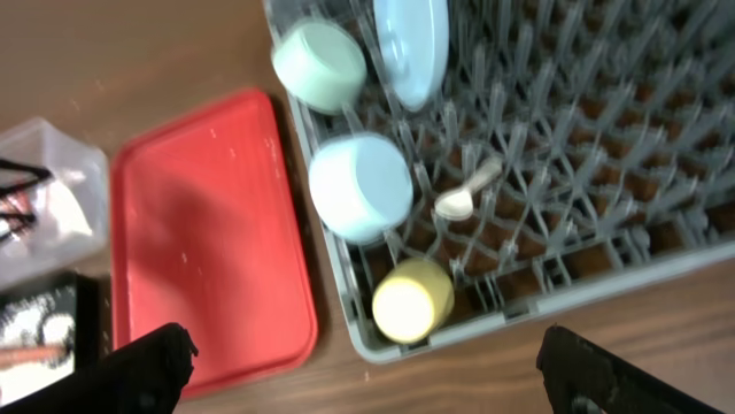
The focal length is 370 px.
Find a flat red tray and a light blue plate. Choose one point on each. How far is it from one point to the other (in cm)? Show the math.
Flat red tray: at (207, 230), depth ~ 53.5 cm
Light blue plate: at (411, 46), depth ~ 45.1 cm
Gap across the image ~ 36.4 cm
Depth gap = 53.5 - 45.1 = 8.4 cm
Distance = sqrt(gap across the image**2 + depth gap**2) = sqrt(36.4**2 + 8.4**2) = 37.4 cm
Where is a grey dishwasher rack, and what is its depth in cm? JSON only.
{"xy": [540, 305], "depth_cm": 32.9}
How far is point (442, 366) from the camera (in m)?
0.408
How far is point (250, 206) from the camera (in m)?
0.526
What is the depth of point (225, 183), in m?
0.548
